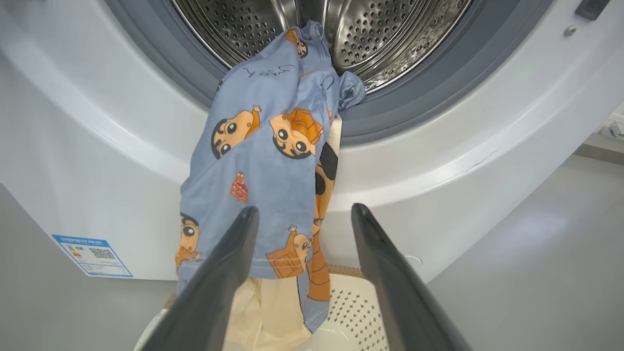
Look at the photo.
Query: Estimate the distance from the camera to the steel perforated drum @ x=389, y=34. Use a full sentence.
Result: Measured from the camera, the steel perforated drum @ x=389, y=34 is 18.4 inches away.
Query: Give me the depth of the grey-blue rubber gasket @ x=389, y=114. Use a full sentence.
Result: The grey-blue rubber gasket @ x=389, y=114 lies at roughly 8.4 inches from the camera.
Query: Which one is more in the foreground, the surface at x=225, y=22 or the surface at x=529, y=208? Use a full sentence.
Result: Looking at the surface at x=225, y=22 and the surface at x=529, y=208, the camera sits closer to the surface at x=225, y=22.
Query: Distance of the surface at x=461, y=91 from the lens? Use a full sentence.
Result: The surface at x=461, y=91 has a depth from the camera of 7.9 inches.
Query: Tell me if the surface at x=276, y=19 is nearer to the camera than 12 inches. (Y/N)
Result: N
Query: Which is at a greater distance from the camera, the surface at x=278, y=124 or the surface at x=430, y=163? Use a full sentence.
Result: For the surface at x=278, y=124 versus the surface at x=430, y=163, the deeper object is the surface at x=430, y=163.
